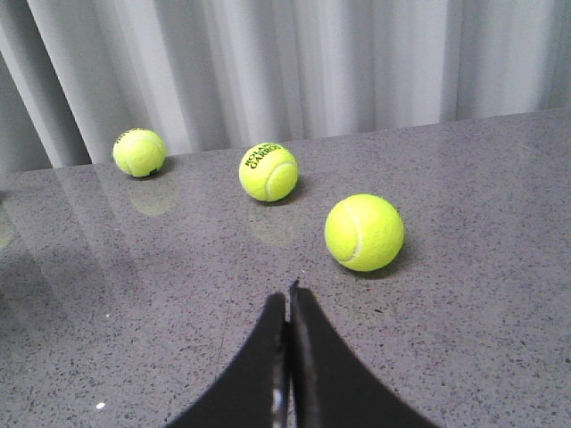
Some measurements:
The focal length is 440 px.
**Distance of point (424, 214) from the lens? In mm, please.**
approx. 453 millimetres

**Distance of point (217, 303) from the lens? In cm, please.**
approx. 38.3 centimetres

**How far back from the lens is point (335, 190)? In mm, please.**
approx. 521 millimetres

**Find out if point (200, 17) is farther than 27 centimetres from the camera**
yes

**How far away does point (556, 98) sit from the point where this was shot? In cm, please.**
approx. 66.3 centimetres

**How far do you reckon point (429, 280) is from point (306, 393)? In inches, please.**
approx. 12.7 inches

